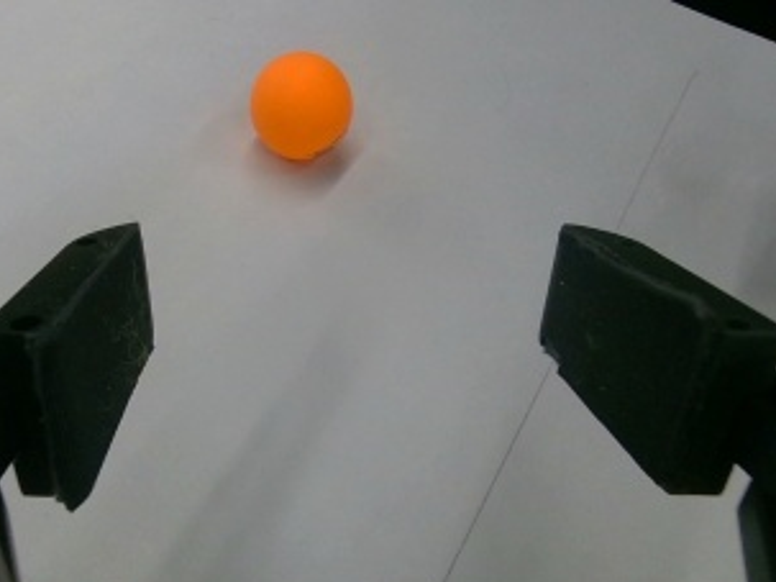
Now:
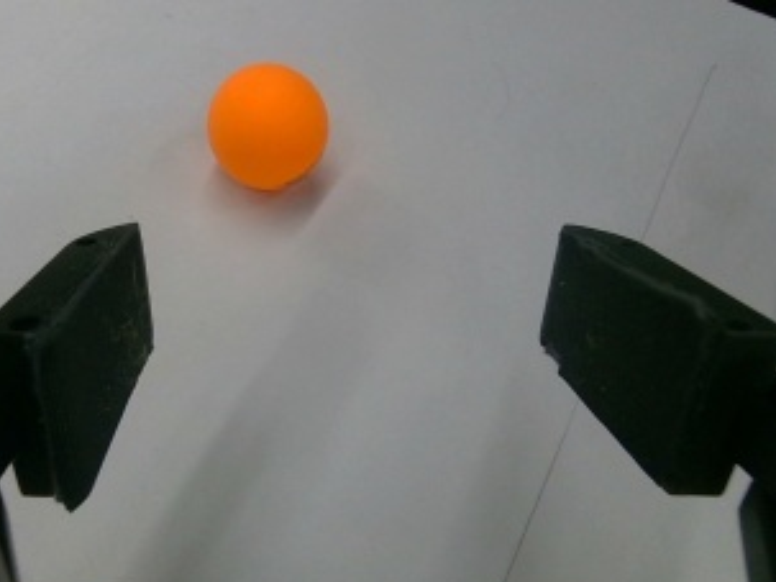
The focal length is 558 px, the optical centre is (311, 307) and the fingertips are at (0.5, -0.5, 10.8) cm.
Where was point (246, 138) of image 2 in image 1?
[282, 115]
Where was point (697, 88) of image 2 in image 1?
[678, 90]
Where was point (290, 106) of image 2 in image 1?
[320, 88]
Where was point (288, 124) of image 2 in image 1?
[317, 103]
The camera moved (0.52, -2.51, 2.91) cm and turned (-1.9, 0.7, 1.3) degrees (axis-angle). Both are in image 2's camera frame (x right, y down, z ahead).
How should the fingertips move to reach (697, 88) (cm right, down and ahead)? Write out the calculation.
In image 1: (678, 90)
Lens distortion: small
Without the rotation = (678, 90) rotated by (1.9, -0.7, -1.3) degrees = (668, 62)
Parallax in x = 668 - 697 = -29 px
Pixels from centre = 668 - 311 = 357 px
Depth = (focal length × move right - pixels from centre × move ahead) / parallax = (558 × 0.52 - 357 × 2.91) / (-29) = (290.16 - 1038.87) / (-29) = -748.71 / (-29) = 25.8 cm
Right of the camera ≈ 18.0 cm
Down from the camera ≈ -10.3 cm
From the fingertips = (right, down, depth) - fingertips = (18.0, -10.3, 25.8) - (0.5, -0.5, 10.8) = (17.5, -9.8, 15.0) cm
Between the fingers? no
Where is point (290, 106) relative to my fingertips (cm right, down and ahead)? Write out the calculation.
In image 1: (320, 88)
Lens distortion: small
Without the rotation = (320, 88) rotated by (1.9, -0.7, -1.3) degrees = (308, 66)
Parallax in y = 66 - 106 = -40 px
Pixels from centre = 66 - 307 = -241 px
Depth = (focal length × move down - pixels from centre × move ahead) / parallax = (558 × (-2.51) - (-241) × 2.91) / (-40) = (-1400.58 - (-701.31)) / (-40) = -699.27 / (-40) = 17.5 cm
Right of the camera = (x - centre x) × depth / focal length = (290 - 311) × 17.5 / 558 = -0.7 cm
Down from the camera = (y - centre y) × depth / focal length = (106 - 307) × 17.5 / 558 = -6.3 cm
From the fingertips = (right, down, depth) - fingertips = (-0.7, -6.3, 17.5) - (0.5, -0.5, 10.8) = (-1.2, -5.8, 6.7) cm
Between the fingers? no
